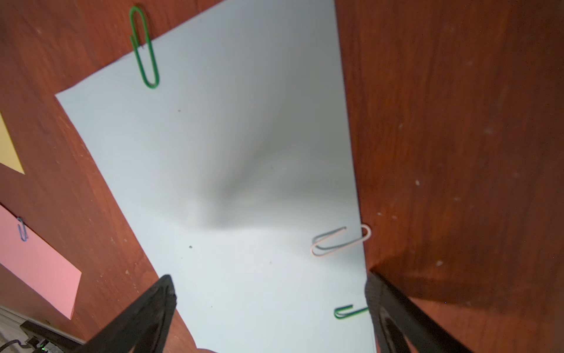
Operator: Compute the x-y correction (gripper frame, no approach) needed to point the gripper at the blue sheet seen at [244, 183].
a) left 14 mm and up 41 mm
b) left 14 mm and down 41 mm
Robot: a
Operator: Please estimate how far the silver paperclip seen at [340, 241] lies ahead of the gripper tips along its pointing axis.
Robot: 7 mm
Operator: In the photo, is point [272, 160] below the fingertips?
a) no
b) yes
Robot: a
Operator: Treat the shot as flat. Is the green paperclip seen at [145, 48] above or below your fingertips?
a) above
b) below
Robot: a
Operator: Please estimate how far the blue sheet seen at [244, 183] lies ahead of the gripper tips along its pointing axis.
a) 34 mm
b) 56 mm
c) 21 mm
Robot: c
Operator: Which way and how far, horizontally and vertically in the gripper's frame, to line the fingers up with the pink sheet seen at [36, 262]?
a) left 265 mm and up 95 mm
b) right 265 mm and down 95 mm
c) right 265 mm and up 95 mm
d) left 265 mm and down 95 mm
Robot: d
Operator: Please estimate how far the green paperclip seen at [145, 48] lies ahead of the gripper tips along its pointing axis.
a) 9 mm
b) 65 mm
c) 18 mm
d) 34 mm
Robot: d
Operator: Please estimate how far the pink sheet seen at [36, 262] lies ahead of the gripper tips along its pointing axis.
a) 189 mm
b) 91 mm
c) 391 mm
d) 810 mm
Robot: b
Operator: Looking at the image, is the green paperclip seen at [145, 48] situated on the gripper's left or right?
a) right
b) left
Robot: b
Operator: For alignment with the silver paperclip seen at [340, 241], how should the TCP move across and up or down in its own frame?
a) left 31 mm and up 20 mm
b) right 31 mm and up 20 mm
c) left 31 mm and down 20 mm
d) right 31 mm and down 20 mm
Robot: b
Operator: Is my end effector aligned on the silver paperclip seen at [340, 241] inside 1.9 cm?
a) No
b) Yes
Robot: a
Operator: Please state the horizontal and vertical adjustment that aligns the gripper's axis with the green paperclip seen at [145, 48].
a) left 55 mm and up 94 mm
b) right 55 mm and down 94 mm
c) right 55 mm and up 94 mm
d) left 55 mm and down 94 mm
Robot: a
